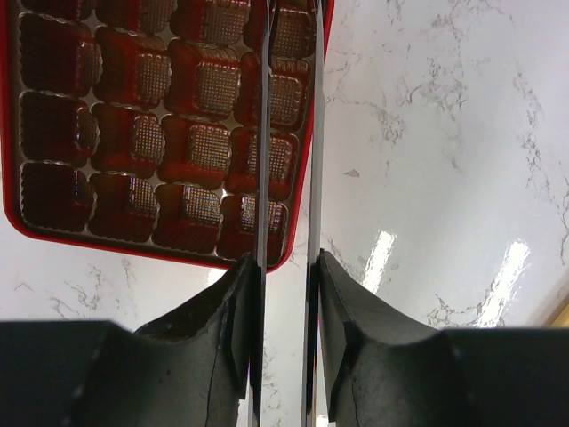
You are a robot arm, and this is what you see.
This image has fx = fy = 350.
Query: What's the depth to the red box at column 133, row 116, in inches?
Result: 9 in
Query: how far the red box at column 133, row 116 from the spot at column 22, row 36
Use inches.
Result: 3 in
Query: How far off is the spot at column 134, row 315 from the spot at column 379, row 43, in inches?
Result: 11 in
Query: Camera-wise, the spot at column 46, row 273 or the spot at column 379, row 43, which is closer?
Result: the spot at column 379, row 43
